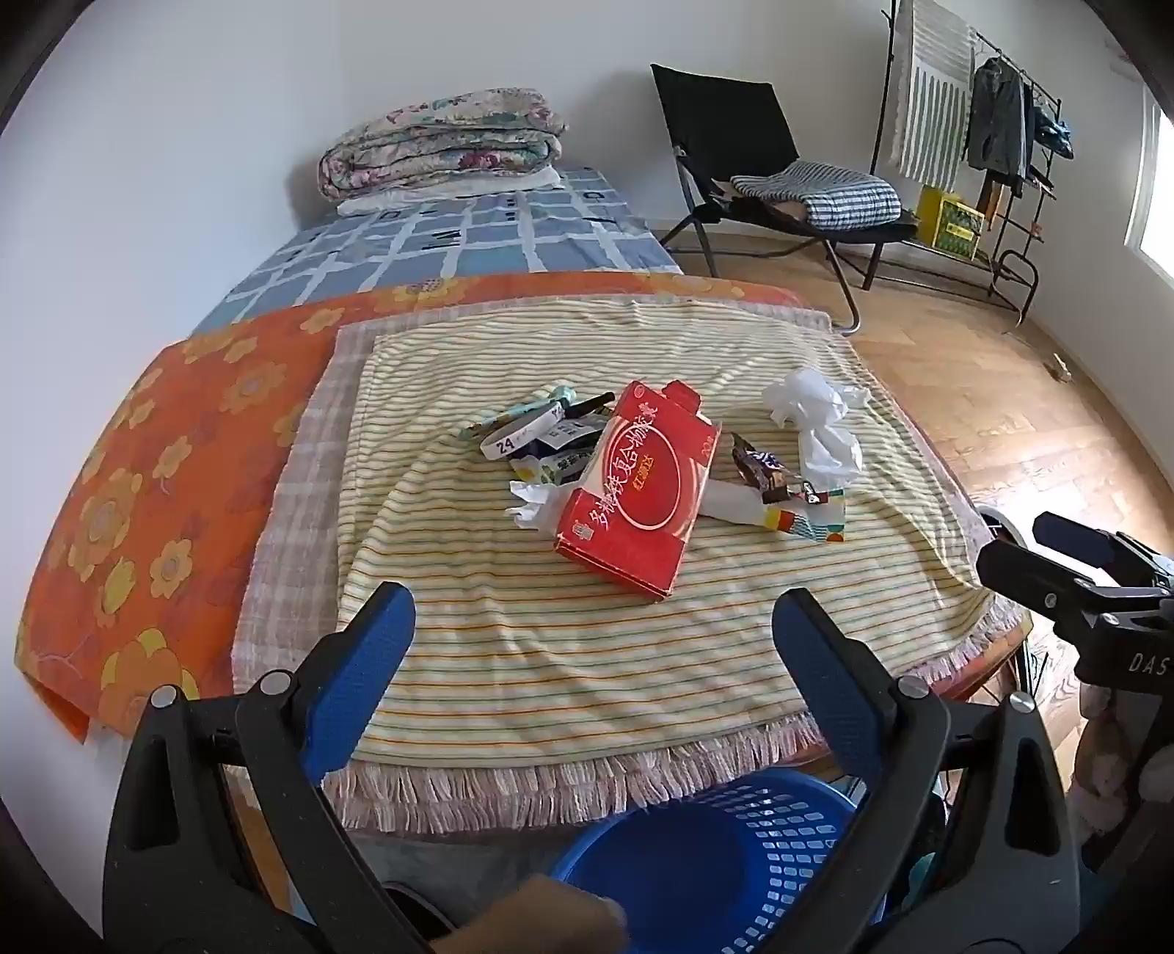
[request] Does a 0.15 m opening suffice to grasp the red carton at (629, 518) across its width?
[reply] yes
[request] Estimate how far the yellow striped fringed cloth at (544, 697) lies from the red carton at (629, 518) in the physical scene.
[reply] 4.7 in
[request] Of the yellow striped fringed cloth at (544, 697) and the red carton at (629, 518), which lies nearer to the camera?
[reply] the yellow striped fringed cloth
